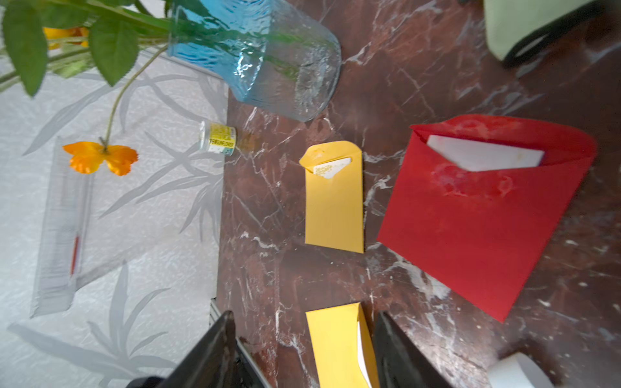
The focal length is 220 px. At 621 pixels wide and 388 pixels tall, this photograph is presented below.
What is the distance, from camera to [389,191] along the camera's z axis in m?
0.229

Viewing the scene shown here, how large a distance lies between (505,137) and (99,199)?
0.819 metres

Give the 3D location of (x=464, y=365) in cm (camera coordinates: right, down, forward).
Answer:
(12.4, 12.2, 16.8)

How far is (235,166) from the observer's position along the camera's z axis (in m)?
0.630

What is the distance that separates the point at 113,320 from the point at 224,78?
70.6 centimetres

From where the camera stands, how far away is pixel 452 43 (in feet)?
0.619

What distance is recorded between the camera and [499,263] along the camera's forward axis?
153 mm

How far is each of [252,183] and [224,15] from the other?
32.8cm

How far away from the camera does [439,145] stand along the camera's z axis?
7.38 inches

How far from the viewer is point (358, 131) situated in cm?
26.7

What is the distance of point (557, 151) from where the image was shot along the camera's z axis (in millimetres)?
134

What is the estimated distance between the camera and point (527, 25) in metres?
0.141

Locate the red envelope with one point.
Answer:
[470, 215]

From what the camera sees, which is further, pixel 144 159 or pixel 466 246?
pixel 144 159

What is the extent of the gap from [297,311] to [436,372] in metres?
0.312

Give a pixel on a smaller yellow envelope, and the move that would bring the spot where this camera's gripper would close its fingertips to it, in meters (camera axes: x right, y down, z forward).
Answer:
(334, 201), offset (0.041, -0.043, 0.193)

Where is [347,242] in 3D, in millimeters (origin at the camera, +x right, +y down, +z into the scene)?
(54, 55, 268)

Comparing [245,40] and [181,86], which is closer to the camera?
[245,40]

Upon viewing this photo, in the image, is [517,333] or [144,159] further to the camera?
[144,159]
